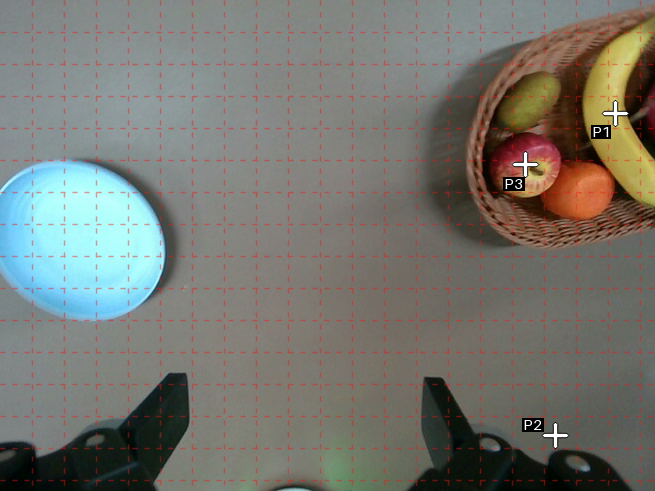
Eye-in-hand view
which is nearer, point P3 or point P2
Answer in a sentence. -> The nearer one is point P3.
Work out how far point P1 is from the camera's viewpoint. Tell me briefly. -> 42.3 centimeters from the camera.
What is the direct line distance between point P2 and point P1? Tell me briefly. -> About 52.8 centimeters.
